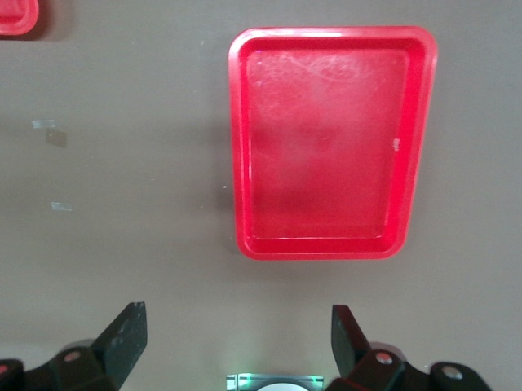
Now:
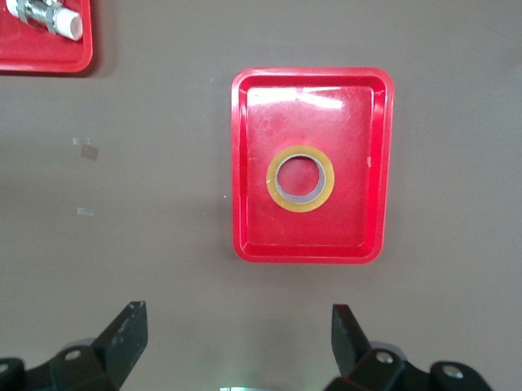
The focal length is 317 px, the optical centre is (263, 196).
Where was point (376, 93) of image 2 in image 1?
[412, 59]
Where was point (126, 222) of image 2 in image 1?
[111, 218]
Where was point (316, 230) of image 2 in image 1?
[331, 221]
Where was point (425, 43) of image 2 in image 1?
out of view
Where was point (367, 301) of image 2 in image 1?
[383, 293]
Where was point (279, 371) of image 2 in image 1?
[287, 360]
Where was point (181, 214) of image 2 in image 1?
[174, 208]
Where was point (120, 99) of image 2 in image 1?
[86, 70]
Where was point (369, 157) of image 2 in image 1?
[396, 139]
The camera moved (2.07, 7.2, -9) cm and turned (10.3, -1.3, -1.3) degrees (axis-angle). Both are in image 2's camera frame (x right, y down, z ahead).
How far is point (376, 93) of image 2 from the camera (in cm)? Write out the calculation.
Match in image 1: (412, 59)
Lens distortion: small
Corrected for the turn = (412, 59) rotated by (-10.3, 1.3, 1.3) degrees = (414, 125)
Disparity in x = 414 - 376 = 38 px
Pixels from centre = 414 - 263 = 151 px
Depth = (focal length * move right - pixels from centre * move ahead) / disparity = (317 * 2.07 - 151 * (-9)) / 38 = (656.19 - (-1359)) / 38 = 2015.19 / 38 = 53.0 cm
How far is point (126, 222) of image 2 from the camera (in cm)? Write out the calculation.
Match in image 1: (111, 218)
Lens distortion: small
Corrected for the turn = (111, 218) rotated by (-10.3, 1.3, 1.3) degrees = (115, 273)
Disparity in y = 273 - 222 = 51 px
Pixels from centre = 273 - 196 = 77 px
Depth = (focal length * move down - pixels from centre * move ahead) / disparity = (317 * 7.2 - 77 * (-9)) / 51 = (2282.4 - (-693)) / 51 = 2975.4 / 51 = 58.3 cm
